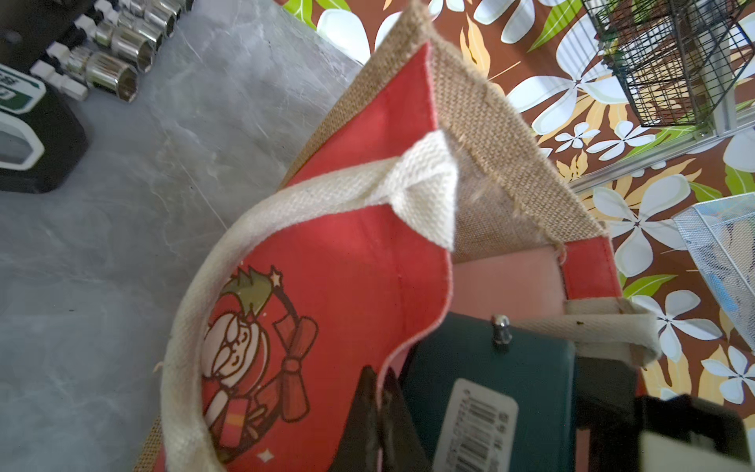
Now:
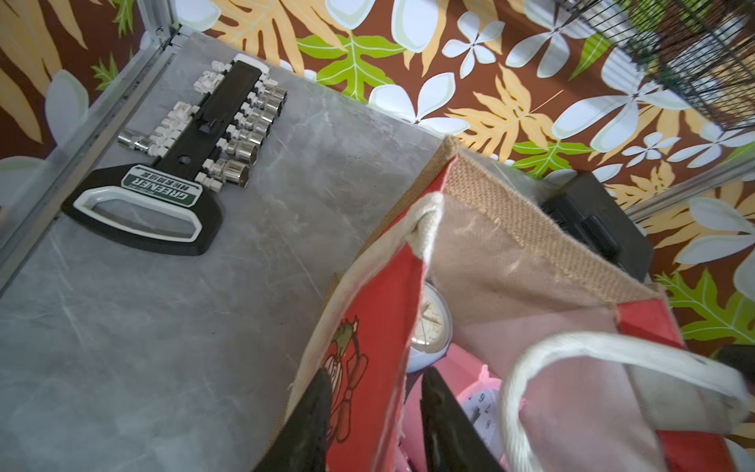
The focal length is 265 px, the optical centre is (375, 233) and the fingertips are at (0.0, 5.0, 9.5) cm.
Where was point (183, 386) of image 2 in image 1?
[13, 390]
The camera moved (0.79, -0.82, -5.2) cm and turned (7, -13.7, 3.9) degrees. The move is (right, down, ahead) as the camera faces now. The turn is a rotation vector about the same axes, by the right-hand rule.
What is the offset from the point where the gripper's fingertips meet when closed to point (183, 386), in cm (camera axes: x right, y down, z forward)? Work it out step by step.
In image 1: (13, 390)
Lens distortion: small
With the camera's turn undone = (13, 390) rotated by (-7, 13.7, -3.9) degrees = (143, 411)
Disparity in x = 143 - 183 = -40 px
Pixels from centre = 143 - 375 = -232 px
Depth = (focal length × move right - pixels from centre × move ahead) / disparity = (265 × 0.79 - (-232) × (-5.2)) / (-40) = (209.35 - 1206.4) / (-40) = -997.05 / (-40) = 24.9 cm
Right of the camera ≈ -18.2 cm
Down from the camera ≈ 13.4 cm
From the fingertips = (right, down, depth) - fingertips = (-18.2, 13.4, 24.9) - (0.0, 5.0, 9.5) = (-18.2, 8.4, 15.4) cm
Would closing now pinch that exact spot? no
